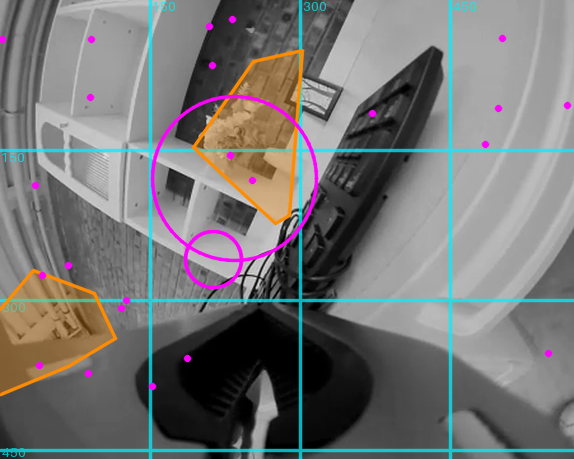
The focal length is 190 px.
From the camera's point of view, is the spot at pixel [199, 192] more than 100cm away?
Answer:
no
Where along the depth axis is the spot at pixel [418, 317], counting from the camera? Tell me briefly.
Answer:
Roughly 11.0cm from the viewpoint.
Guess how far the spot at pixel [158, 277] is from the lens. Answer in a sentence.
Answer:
I'd say 108.6cm.
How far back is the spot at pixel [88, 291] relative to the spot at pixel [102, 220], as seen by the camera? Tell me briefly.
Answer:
Approximately 49.6cm.
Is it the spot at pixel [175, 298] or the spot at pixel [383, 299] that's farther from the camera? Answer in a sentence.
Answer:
The spot at pixel [175, 298] is further.
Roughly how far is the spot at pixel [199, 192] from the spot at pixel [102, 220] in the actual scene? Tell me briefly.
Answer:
Close to 104.5cm.
